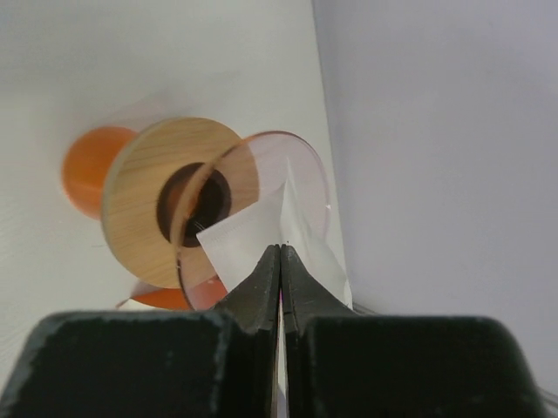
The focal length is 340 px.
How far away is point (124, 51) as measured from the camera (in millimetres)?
307

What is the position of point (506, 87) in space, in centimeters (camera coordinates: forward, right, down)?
(38.8, 25.7, -14.2)

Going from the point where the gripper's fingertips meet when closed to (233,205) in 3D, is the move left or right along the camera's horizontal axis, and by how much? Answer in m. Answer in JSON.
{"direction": "left", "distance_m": 0.036}

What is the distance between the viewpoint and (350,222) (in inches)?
26.09

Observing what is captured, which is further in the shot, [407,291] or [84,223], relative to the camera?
[407,291]

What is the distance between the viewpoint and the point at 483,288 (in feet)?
1.791

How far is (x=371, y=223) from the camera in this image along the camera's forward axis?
0.629m

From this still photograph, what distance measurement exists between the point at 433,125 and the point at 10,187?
0.478 metres

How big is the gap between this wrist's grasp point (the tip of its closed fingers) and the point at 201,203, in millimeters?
110

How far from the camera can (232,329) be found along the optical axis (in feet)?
0.119

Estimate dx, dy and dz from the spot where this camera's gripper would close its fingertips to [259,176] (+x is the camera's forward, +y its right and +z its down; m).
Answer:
(0.107, -0.016, -0.043)

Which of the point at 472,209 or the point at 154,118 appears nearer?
the point at 154,118

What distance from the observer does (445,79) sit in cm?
42.6

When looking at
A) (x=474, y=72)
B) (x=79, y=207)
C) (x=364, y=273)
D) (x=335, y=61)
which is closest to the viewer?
(x=79, y=207)

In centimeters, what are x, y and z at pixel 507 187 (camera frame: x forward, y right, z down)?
(44.3, 29.5, -3.1)

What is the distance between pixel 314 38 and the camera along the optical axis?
1.612 feet

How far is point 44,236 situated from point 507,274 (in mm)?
591

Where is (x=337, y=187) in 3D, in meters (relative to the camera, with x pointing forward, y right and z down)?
(0.636, 0.102, -0.043)

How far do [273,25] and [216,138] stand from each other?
0.894 feet

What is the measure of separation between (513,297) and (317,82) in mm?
448

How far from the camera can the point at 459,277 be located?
565mm

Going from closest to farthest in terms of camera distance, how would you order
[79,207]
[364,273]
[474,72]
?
[79,207] → [474,72] → [364,273]

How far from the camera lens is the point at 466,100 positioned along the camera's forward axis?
422mm

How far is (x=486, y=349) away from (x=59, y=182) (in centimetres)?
33.9

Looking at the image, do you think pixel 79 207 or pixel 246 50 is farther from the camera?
pixel 246 50

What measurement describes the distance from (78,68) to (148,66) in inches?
2.50

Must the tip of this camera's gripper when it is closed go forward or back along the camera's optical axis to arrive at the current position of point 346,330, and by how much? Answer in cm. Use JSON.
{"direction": "back", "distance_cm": 11.7}
